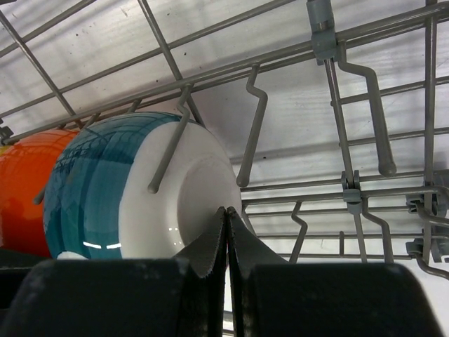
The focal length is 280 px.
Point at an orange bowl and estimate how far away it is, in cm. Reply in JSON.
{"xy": [27, 161], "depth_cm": 17.3}
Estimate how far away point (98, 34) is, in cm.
20.7
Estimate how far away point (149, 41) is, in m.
0.199
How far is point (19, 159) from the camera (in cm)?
17.5
